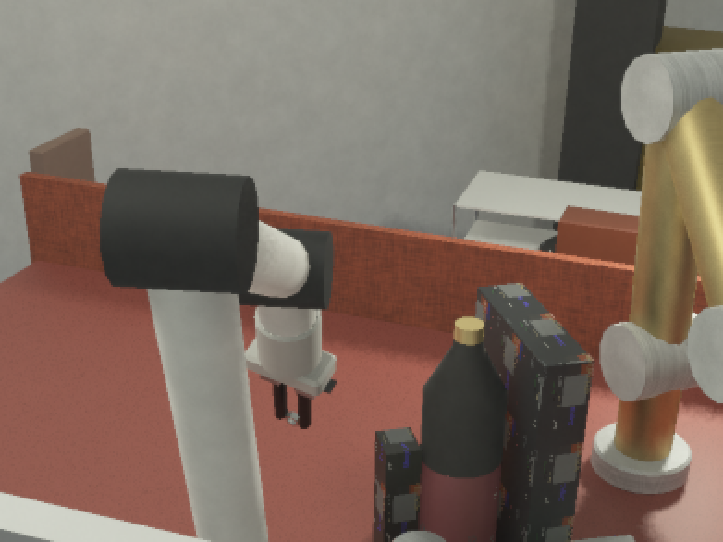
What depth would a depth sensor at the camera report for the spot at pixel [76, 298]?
6.0 ft.
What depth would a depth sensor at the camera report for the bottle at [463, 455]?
3.5 ft.
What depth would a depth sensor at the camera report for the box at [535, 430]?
3.5 ft.
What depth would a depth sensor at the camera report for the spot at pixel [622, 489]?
4.4 ft.
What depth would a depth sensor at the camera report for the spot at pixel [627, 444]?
4.4 ft.
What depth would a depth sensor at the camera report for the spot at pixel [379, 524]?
3.8 ft.
